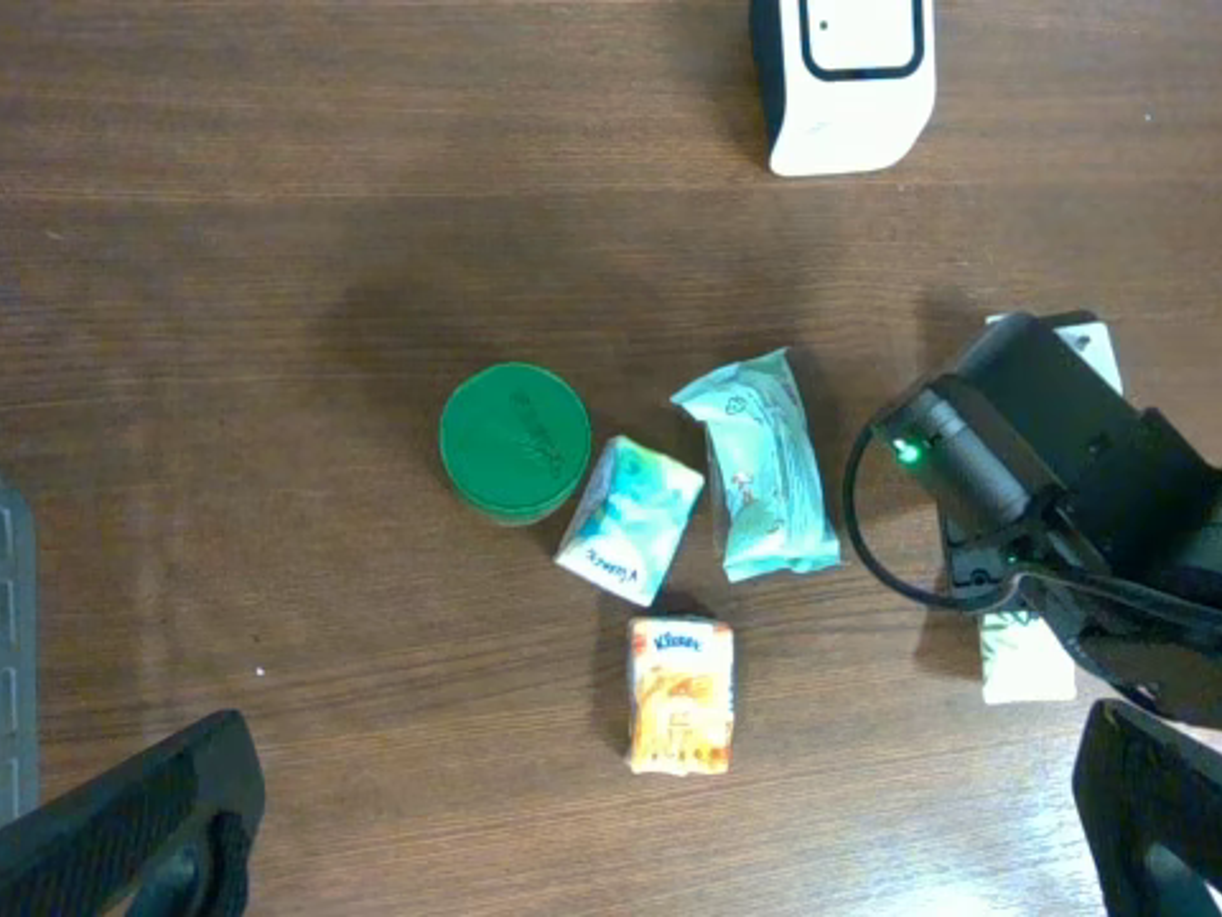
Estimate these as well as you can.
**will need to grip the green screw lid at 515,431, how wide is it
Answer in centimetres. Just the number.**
6.6

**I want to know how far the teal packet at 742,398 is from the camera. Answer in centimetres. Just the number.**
42.6

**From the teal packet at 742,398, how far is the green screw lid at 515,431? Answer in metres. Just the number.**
0.124

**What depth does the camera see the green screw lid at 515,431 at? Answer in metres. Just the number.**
0.362

